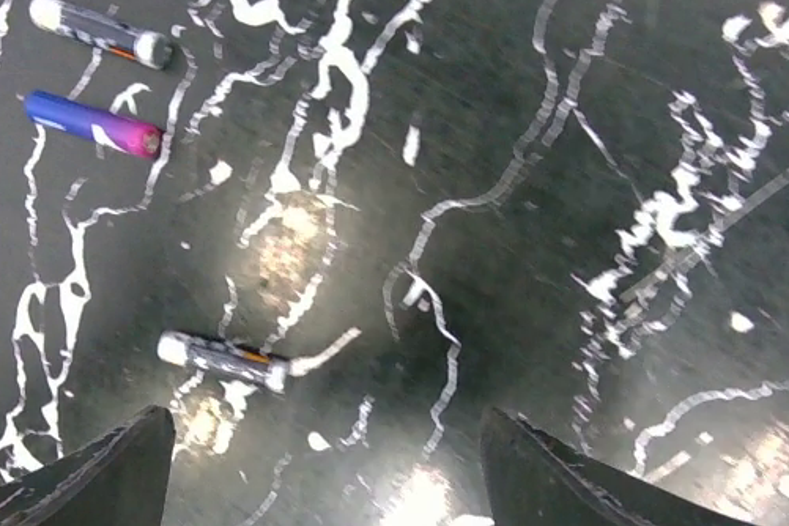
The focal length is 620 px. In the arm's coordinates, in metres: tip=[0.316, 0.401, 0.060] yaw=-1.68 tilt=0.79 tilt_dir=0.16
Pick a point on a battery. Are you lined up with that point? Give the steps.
Battery: pixel (145, 46)
Where the gripper would land, going straight down: (367, 389)
Error right in the image: about -0.064 m
Error up in the image: about 0.104 m
Image right, in the arm's axes = (cos(yaw), sin(yaw)) = (cos(-1.68), sin(-1.68)) = (-0.109, -0.994)
Image up, in the arm's axes = (-sin(yaw), cos(yaw)) = (0.994, -0.109)
Move = error right * image right + error up * image up = -0.064 * (-0.109, -0.994) + 0.104 * (0.994, -0.109) = (0.110, 0.052) m
New position = tip + move = (0.316, 0.401) + (0.110, 0.052) = (0.426, 0.453) m
Distance to move = sqrt(0.110^2 + 0.052^2) = 0.122 m
Lined up (within 0.02 m)? 0.122 >= 0.02, so no
